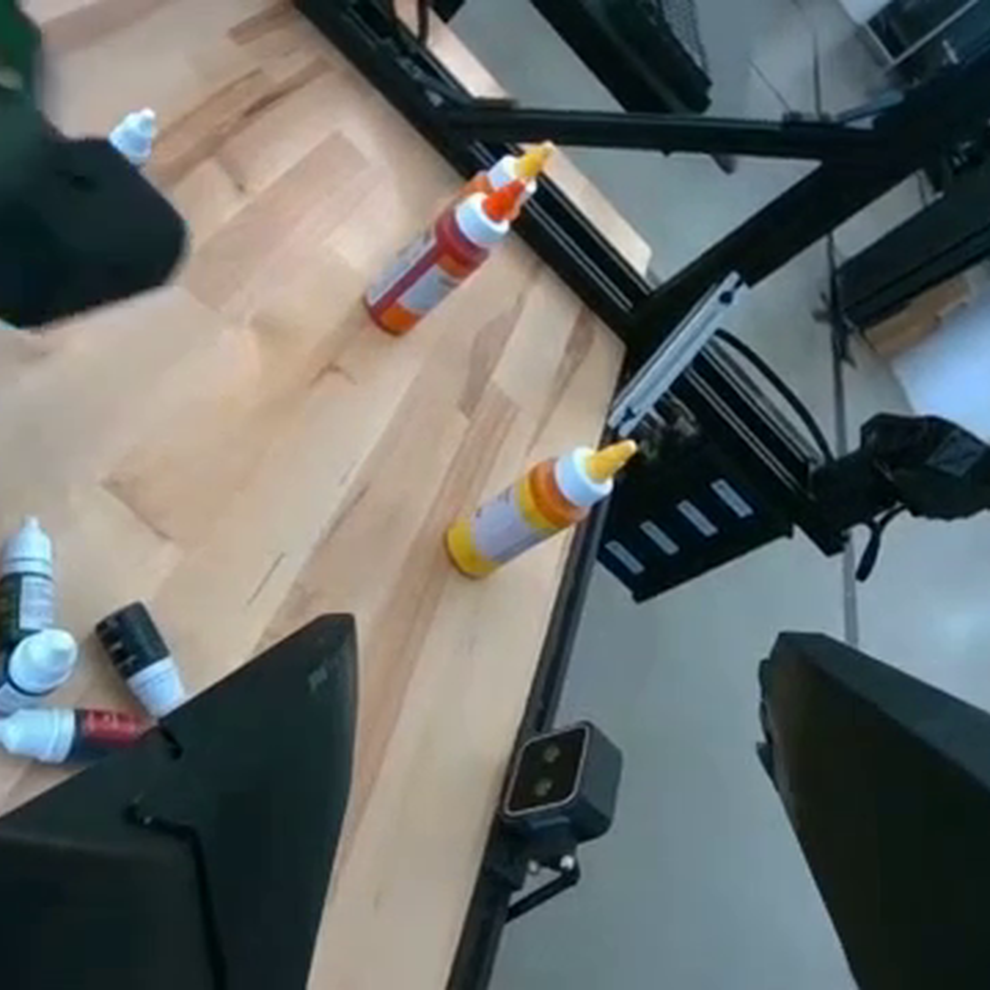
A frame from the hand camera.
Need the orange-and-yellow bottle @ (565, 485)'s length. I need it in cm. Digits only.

11.4

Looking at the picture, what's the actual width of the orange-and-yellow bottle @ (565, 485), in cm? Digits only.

3.3

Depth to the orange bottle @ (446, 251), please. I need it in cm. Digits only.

48.2

